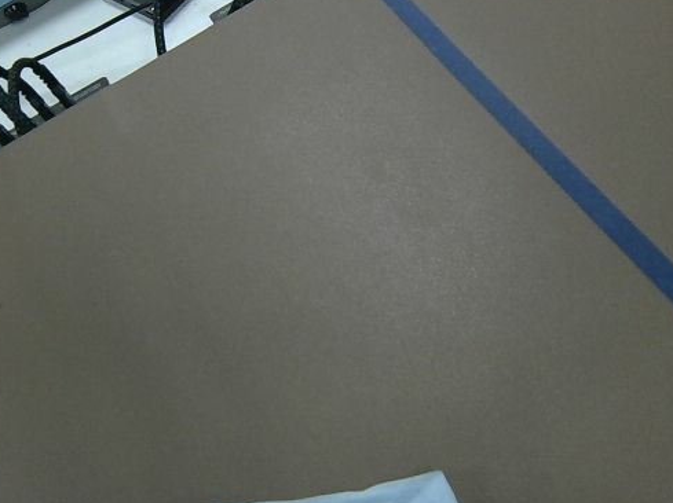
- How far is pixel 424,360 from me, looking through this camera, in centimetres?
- Somewhere near 21.7 cm.
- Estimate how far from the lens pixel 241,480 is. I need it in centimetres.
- The depth is 21.3 cm.
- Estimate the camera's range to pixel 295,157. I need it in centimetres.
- Around 26.7 cm.
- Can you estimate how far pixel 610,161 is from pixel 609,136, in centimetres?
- My estimate is 1.1 cm.
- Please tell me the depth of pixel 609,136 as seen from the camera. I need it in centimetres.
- About 23.9 cm.
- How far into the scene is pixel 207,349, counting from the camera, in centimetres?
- Approximately 23.7 cm.
